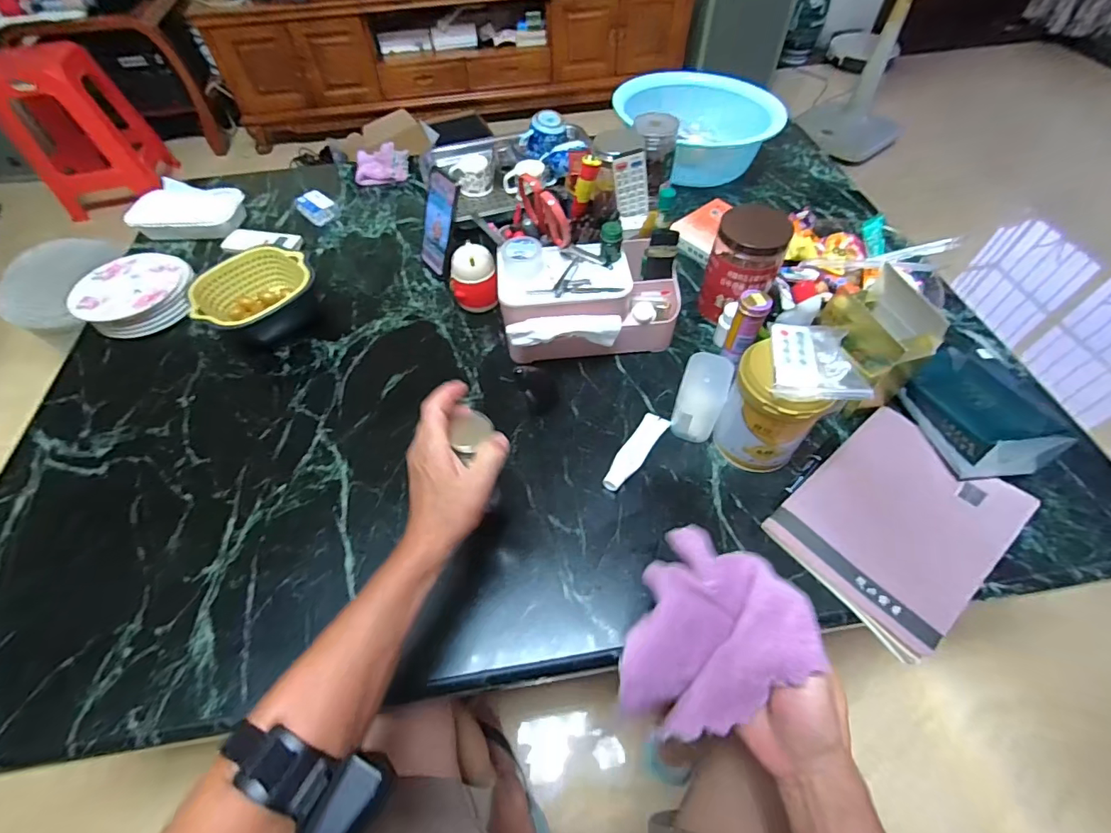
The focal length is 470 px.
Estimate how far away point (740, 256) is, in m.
0.64
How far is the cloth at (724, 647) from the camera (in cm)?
36.6
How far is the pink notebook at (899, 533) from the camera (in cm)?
53.0
